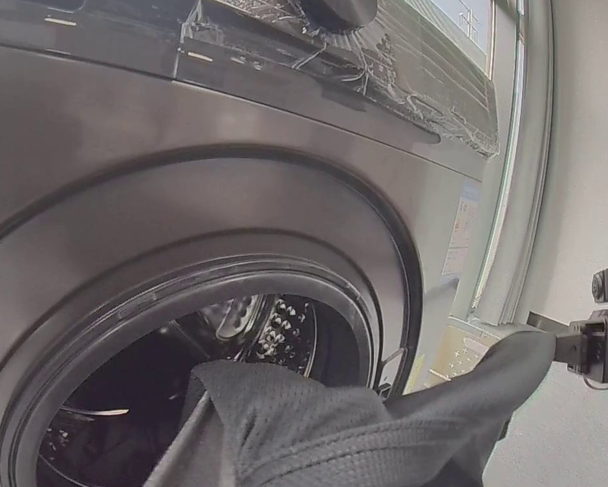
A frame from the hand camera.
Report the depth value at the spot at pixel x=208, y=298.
Maybe 18.4 centimeters.
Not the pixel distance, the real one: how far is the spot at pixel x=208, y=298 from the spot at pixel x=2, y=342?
Just about 11.1 centimeters.
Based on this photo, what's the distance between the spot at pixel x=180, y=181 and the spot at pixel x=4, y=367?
Approximately 13.4 centimeters.
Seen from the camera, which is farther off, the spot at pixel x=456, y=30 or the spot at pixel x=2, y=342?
The spot at pixel x=456, y=30 is the farther one.
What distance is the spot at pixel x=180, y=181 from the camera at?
It's about 15.6 centimeters away.
